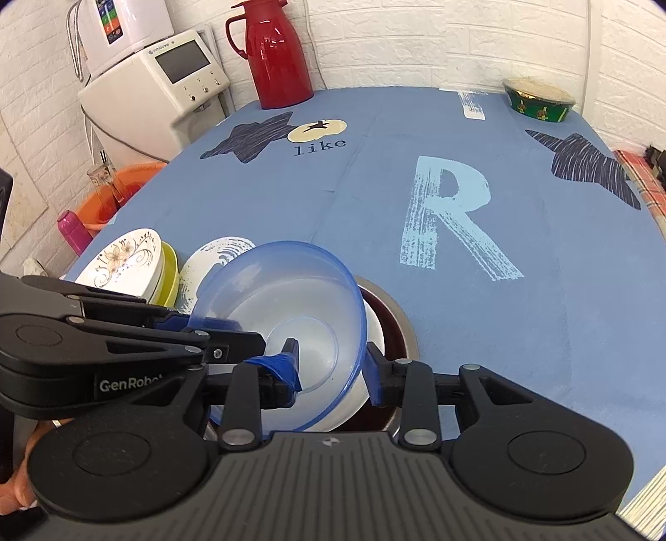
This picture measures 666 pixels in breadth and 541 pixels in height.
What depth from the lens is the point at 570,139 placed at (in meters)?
0.386

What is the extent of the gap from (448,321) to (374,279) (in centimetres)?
7.3

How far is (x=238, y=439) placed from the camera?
0.054m

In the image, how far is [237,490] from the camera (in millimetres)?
41

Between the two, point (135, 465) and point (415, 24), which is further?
point (415, 24)

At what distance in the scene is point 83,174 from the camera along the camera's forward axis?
30.90 inches

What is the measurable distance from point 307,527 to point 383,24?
780 millimetres

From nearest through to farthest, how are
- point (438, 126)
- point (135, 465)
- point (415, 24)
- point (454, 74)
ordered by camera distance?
point (135, 465), point (438, 126), point (415, 24), point (454, 74)

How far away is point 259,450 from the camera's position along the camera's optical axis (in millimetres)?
52

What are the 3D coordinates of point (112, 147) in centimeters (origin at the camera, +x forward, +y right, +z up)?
(75.3, -70.6, 39.6)

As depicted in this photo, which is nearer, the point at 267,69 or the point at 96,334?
the point at 96,334

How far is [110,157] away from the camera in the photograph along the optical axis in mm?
790

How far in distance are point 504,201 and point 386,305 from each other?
0.709 feet

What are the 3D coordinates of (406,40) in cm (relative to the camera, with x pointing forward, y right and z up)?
(54.1, 16.5, 52.0)

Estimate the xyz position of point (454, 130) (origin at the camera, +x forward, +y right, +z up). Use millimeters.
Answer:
(434, 195, 226)

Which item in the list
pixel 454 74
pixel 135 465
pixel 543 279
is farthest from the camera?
pixel 454 74

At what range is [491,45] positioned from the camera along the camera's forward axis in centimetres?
47.4

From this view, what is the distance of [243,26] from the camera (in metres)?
0.591

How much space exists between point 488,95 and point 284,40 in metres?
0.471

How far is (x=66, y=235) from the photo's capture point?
542 millimetres

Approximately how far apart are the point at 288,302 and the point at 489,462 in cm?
13.2

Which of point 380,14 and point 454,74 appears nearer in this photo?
point 380,14

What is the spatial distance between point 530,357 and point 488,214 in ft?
0.530
